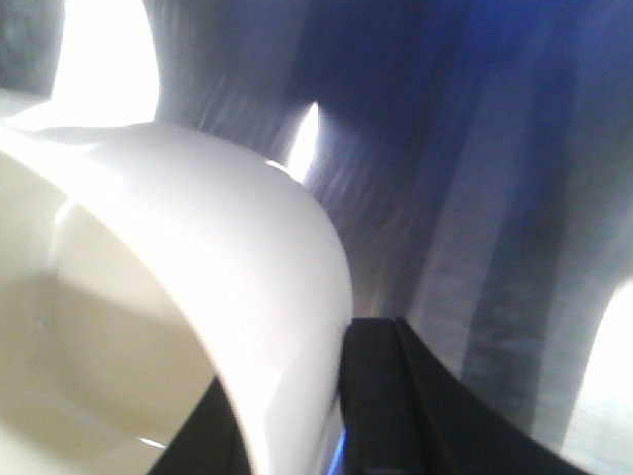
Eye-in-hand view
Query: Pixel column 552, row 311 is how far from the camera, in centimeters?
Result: Roughly 27.4 cm.
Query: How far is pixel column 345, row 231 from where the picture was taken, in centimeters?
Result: The camera is 29.4 cm from pixel column 345, row 231.
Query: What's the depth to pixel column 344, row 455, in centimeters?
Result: About 8.0 cm from the camera.
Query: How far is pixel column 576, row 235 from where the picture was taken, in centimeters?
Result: It's roughly 28.2 cm from the lens.
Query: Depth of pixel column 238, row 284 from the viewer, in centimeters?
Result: That's 8.1 cm.
